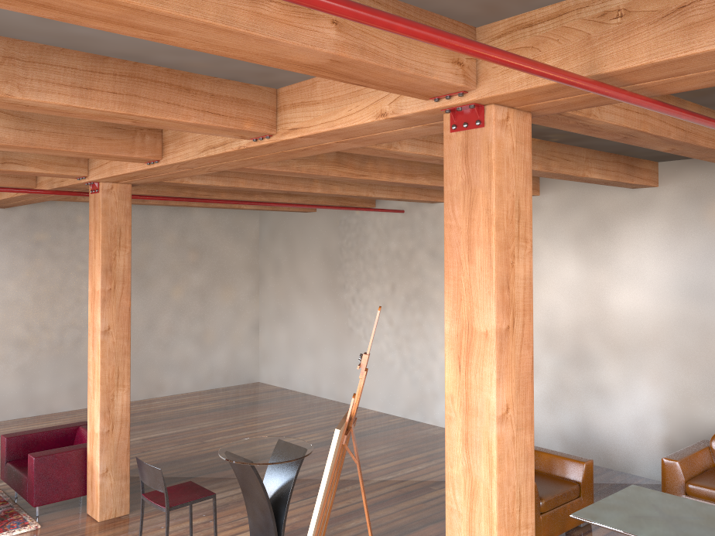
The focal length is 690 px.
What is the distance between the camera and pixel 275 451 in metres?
5.30

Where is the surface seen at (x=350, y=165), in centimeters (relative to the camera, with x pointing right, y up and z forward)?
(-6, 95, 630)

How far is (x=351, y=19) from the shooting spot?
5.51 ft

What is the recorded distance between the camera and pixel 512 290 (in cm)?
306

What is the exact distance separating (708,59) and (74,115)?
9.34 ft

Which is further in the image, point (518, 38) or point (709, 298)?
point (709, 298)

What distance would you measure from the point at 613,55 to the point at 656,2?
0.22 metres

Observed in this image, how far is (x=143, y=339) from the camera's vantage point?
11473mm

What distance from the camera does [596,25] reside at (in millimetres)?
2467

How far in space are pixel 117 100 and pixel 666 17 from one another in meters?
2.47

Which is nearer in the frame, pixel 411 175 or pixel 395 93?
pixel 395 93

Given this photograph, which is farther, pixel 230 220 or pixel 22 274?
pixel 230 220

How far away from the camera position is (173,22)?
2.02m

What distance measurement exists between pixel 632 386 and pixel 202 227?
7640mm

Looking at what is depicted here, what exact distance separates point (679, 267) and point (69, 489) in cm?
640

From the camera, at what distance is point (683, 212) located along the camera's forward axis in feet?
23.2

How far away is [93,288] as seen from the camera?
6.38 m

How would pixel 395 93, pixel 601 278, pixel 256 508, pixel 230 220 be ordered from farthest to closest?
pixel 230 220 → pixel 601 278 → pixel 256 508 → pixel 395 93

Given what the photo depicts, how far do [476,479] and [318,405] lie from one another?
26.6ft

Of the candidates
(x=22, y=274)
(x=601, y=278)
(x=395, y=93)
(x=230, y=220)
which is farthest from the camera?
(x=230, y=220)

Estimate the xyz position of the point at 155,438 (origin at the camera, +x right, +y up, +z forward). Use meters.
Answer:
(-2.66, -2.23, 9.13)

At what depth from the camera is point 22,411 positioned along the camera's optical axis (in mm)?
10245

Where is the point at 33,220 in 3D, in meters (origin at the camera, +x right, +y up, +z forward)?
(-4.85, 0.71, 10.27)
